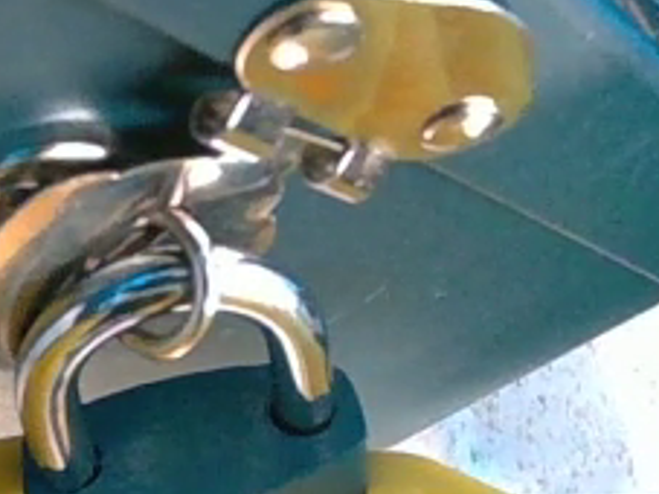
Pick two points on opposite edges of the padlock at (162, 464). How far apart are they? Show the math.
Actual size: about 2.4 cm
Edge pixels: (23, 479), (364, 443)
Size in the image = sqrt((364 - 23)^2 + (479 - 443)^2) = 343 px
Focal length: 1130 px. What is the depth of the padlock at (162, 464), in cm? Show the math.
Depth = focal length * actual size / size in the image = 1130 * 2.4 / 343 = 7.9 cm
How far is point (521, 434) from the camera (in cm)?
31.0
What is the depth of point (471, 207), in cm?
10.3
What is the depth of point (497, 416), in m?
0.302
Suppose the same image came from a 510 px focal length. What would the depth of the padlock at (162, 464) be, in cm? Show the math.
Depth = focal length * actual size / size in the image = 510 * 2.4 / 343 = 3.6 cm
